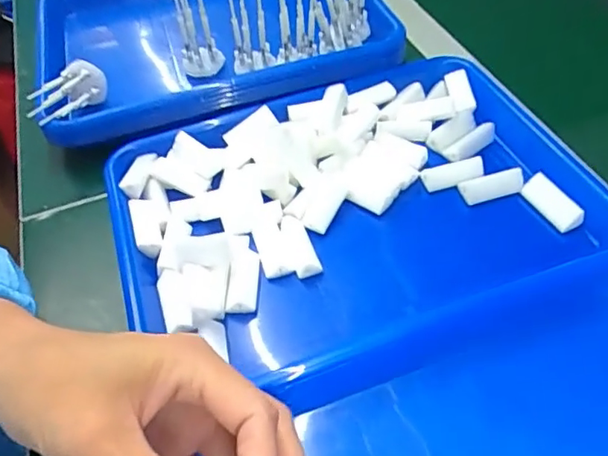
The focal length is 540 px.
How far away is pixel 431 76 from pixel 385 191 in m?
0.146

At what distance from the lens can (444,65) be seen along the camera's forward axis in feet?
1.593

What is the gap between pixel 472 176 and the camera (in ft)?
1.348

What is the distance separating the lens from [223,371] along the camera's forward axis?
0.218 m

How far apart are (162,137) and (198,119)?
35 millimetres

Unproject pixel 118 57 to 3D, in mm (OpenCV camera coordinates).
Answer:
(-218, -200, 630)

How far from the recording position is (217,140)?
0.445 metres

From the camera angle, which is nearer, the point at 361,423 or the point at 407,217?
the point at 361,423

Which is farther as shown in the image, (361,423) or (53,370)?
(361,423)

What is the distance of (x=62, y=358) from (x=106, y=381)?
0.021 meters

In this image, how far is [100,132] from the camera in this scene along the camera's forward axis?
454 mm

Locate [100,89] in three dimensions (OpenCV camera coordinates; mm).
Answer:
(-180, -123, 474)

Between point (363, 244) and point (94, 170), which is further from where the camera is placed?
point (94, 170)

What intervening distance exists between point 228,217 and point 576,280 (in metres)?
0.236

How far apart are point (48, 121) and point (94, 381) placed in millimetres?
305

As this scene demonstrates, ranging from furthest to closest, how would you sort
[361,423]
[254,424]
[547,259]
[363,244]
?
[363,244] > [547,259] > [361,423] > [254,424]

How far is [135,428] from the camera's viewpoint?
0.672 feet

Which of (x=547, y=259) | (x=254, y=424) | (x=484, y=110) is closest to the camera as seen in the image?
(x=254, y=424)

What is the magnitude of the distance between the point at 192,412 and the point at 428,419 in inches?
5.67

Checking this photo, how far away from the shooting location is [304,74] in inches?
18.29

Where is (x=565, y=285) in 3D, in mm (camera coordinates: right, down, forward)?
(160, 35, 329)

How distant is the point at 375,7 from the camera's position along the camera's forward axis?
50.5 centimetres

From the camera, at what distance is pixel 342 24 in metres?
0.486
